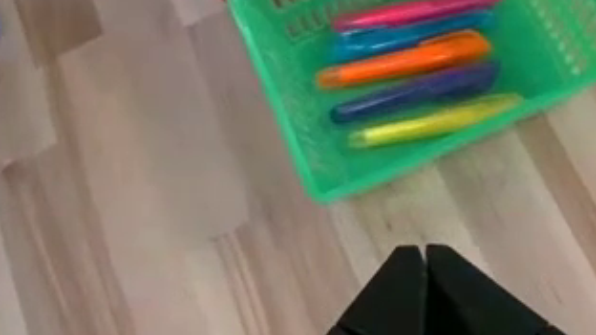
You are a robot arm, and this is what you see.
**How far back from the lens is the point at [478, 251]?
[a] 13.7 centimetres
[b] 28.8 centimetres**
b

**How far back from the lens is the point at [348, 291]?
[a] 29.8 centimetres
[b] 55.1 centimetres
[c] 101.9 centimetres
[d] 16.1 centimetres**
a

**How far back from the lens is the point at [35, 234]?
[a] 34.3 centimetres
[b] 16.2 centimetres
[c] 7.7 centimetres**
a

